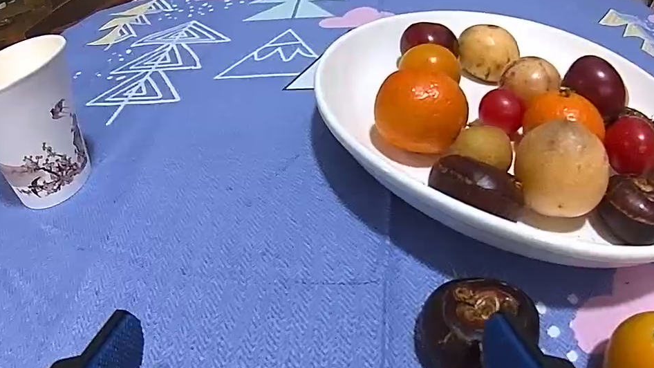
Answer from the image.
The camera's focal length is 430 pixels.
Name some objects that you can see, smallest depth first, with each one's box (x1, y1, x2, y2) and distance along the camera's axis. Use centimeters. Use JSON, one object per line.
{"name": "brown chestnut", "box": [429, 154, 523, 221], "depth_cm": 14.8}
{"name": "beige round fruit", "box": [514, 120, 610, 217], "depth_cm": 14.9}
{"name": "beige round fruit", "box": [447, 122, 513, 171], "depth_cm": 18.3}
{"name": "dark red grape", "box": [562, 55, 627, 119], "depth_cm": 19.1}
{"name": "red cherry tomato", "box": [478, 88, 525, 137], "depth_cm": 21.2}
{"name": "beige round fruit", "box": [499, 56, 561, 106], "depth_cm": 21.8}
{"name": "beige round fruit", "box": [458, 24, 520, 83], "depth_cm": 25.7}
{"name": "dark red grape", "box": [400, 21, 458, 54], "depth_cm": 25.9}

